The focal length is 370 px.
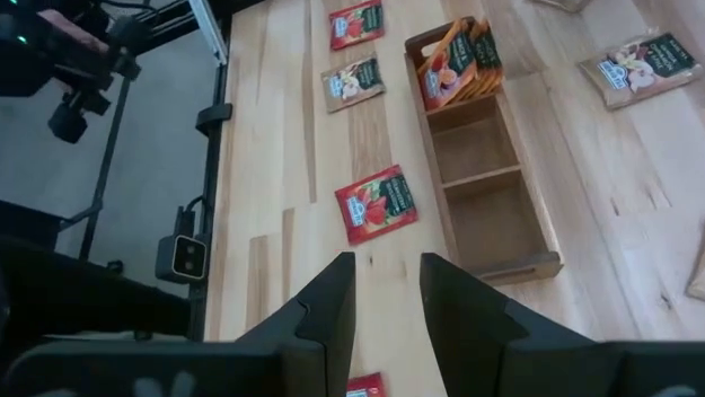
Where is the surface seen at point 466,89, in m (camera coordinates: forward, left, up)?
(0.327, -0.102, 0.097)

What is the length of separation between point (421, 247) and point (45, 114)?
3.180 meters

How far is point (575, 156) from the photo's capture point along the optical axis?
32.7cm

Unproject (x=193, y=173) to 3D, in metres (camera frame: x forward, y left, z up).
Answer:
(1.769, 0.770, 0.123)

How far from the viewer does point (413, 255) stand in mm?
346

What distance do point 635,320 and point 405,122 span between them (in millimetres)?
269

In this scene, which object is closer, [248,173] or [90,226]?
[248,173]

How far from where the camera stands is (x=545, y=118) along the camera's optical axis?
0.350m

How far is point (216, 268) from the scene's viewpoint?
423mm

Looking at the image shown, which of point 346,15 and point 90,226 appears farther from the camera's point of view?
point 90,226

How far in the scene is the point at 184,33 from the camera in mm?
635

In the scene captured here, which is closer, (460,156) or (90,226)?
(460,156)

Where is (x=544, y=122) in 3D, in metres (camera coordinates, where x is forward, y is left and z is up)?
(0.349, -0.184, 0.073)

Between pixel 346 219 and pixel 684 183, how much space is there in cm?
28.8

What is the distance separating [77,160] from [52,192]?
231mm

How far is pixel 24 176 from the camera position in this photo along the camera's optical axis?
7.658 ft

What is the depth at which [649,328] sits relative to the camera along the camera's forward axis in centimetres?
26.3

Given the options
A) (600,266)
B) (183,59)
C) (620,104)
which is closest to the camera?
(600,266)

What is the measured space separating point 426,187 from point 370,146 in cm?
8.4

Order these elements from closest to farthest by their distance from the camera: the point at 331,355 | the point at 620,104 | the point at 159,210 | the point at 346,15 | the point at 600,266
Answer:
1. the point at 331,355
2. the point at 600,266
3. the point at 620,104
4. the point at 346,15
5. the point at 159,210

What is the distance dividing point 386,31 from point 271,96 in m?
0.174

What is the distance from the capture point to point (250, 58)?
54.6 centimetres

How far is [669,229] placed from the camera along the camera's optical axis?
0.922 feet
